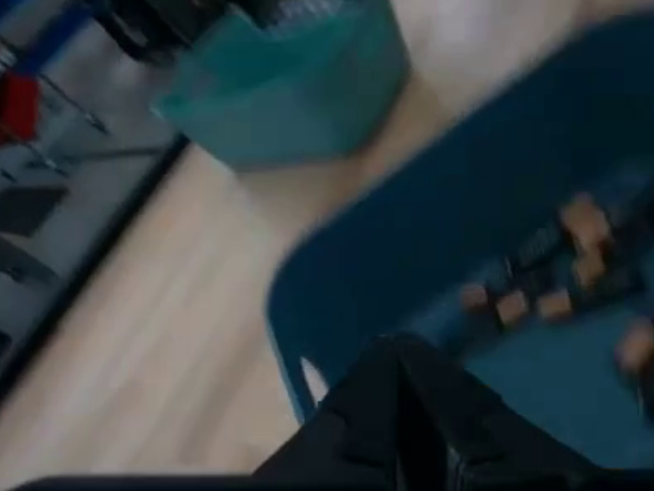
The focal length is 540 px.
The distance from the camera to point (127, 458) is 13.2 in.
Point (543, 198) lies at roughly 10.5 in from the camera.
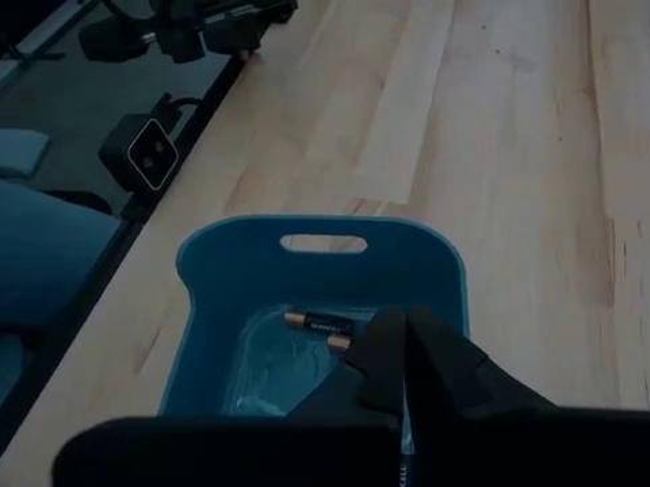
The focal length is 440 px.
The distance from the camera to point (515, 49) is 16.4 in.
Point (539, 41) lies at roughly 16.5 in from the camera.
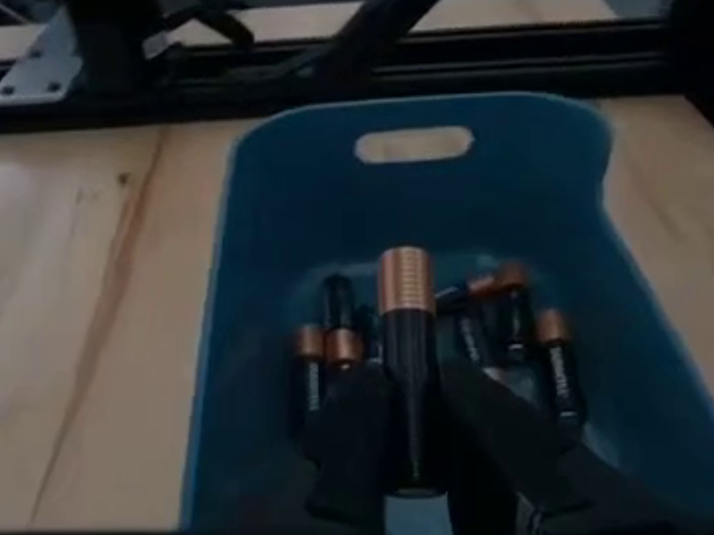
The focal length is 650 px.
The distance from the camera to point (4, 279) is 12.2 in.
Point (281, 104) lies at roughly 16.2 in from the camera.
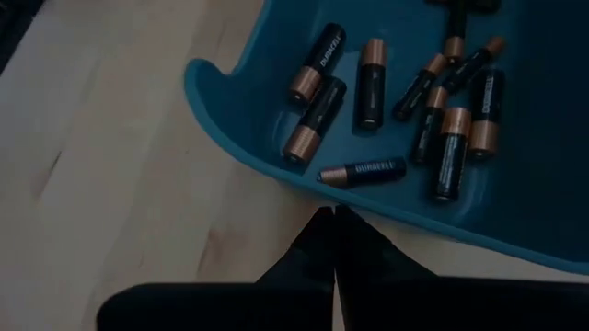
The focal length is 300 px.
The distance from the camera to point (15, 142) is 6.5 in.
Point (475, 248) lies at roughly 5.9 in from the camera.
